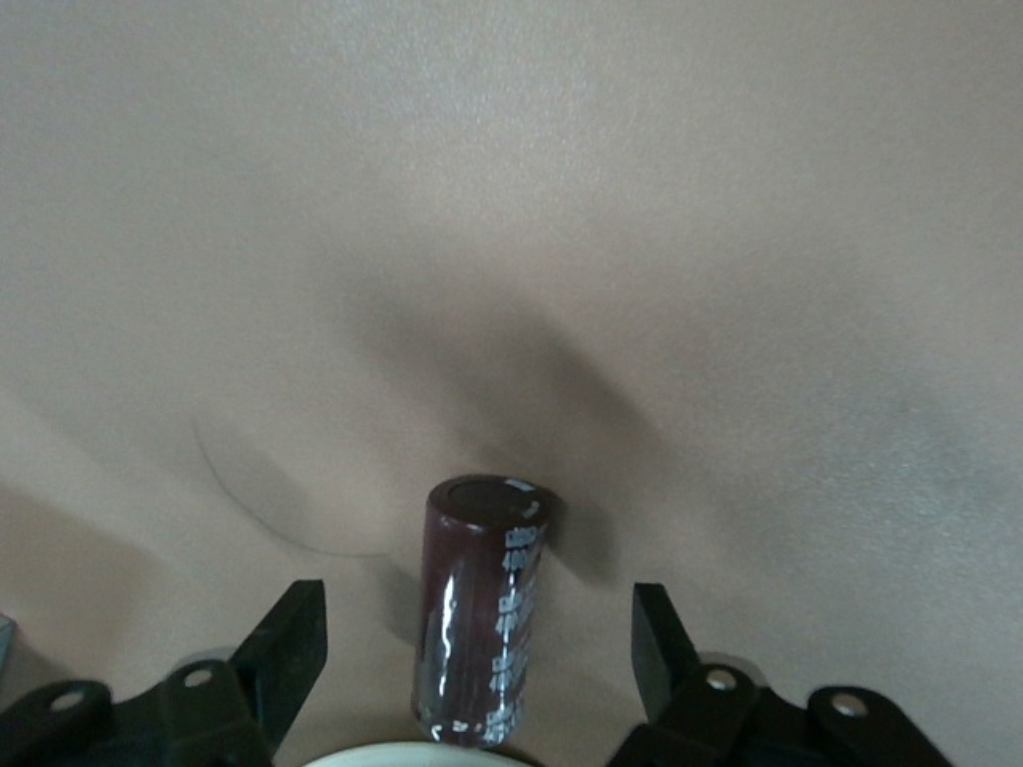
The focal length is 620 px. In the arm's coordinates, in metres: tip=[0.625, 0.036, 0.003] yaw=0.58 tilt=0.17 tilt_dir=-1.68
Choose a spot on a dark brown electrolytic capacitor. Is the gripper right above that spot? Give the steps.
Dark brown electrolytic capacitor: at (483, 615)
Going straight down, the gripper lands at: (477, 624)
Gap right in the image ≈ 0.005 m
Gap up in the image ≈ 0.013 m
Image right, in the arm's axes = (cos(yaw), sin(yaw)) = (cos(0.58), sin(0.58)) = (0.836, 0.548)
Image up, in the arm's axes = (-sin(yaw), cos(yaw)) = (-0.548, 0.836)
Move = gap right * image right + gap up * image up = 0.005 * (0.836, 0.548) + 0.013 * (-0.548, 0.836) = (-0.003, 0.014) m
Goal = tip + move = (0.625, 0.036) + (-0.003, 0.014) = (0.622, 0.050) m
Length of the move = sqrt((-0.003)^2 + 0.014^2) = 0.014 m
Lined up (within 0.02 m)? 0.014 < 0.02, so yes
